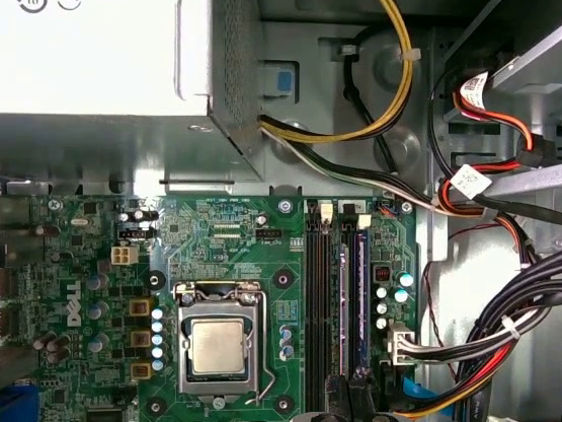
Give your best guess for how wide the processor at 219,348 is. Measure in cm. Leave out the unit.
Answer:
3.1
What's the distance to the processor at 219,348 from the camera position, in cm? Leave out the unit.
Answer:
23.1
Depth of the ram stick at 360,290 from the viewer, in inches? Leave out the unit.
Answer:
9.0
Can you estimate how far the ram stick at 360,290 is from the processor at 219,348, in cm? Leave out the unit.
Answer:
8.8
